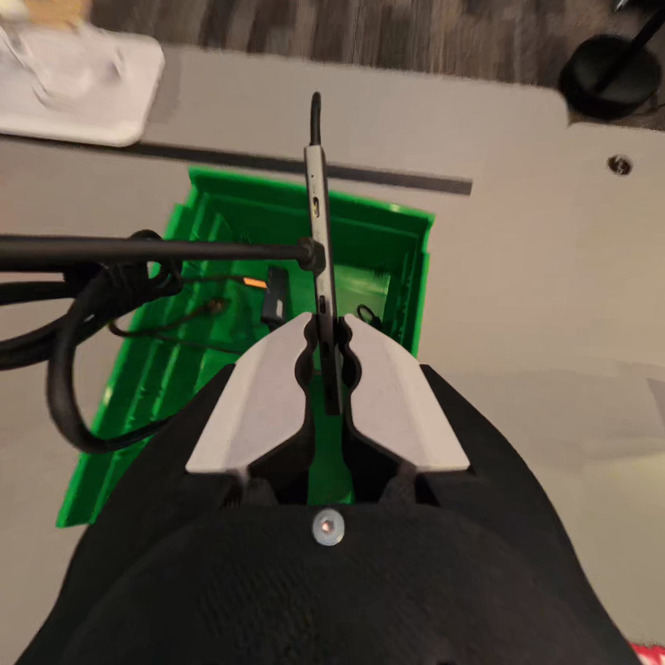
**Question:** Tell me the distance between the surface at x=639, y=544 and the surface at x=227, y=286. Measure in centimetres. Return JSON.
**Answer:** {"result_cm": 52.6}

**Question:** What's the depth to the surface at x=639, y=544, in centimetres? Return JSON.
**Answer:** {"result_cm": 29.5}

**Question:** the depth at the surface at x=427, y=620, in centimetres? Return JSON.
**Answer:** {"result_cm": 4.0}

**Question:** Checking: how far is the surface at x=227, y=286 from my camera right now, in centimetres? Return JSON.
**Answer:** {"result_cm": 32.0}

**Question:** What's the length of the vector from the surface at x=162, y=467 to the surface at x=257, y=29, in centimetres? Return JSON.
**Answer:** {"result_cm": 200.2}

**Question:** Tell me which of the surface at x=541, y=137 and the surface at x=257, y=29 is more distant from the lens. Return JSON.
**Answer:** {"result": "surface at x=257, y=29"}

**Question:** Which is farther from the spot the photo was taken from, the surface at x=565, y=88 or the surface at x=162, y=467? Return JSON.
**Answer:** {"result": "surface at x=565, y=88"}

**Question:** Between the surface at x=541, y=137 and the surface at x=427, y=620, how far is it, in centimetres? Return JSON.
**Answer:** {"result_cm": 51.5}

